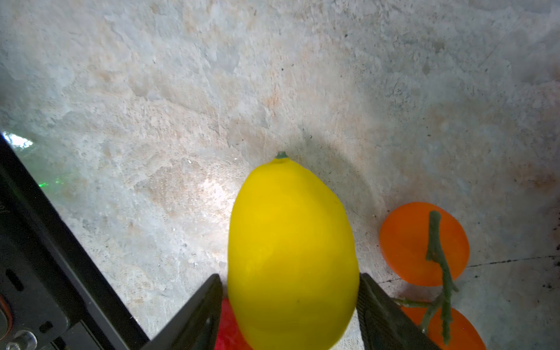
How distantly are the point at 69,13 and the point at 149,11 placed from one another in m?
0.049

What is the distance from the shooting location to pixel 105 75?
0.123 m

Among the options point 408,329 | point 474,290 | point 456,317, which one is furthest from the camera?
point 474,290

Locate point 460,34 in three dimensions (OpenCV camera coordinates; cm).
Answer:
(10.0, -7.6, 11.5)

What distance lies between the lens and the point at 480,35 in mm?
115

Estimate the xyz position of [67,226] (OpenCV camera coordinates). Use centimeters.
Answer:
(-15.1, 3.5, 13.4)

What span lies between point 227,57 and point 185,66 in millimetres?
27

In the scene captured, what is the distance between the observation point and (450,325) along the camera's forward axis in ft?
0.351

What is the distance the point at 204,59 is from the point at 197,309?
123mm

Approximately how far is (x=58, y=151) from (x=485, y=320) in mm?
305

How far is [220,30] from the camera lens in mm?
118

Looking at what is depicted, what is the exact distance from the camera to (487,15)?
113 mm

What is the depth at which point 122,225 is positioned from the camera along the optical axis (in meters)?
0.133

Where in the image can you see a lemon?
(291, 251)

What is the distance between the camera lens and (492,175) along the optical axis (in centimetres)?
12.3

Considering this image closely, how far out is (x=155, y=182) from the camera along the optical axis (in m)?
0.129

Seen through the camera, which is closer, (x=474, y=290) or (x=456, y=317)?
(x=456, y=317)

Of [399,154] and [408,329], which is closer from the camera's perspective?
[408,329]
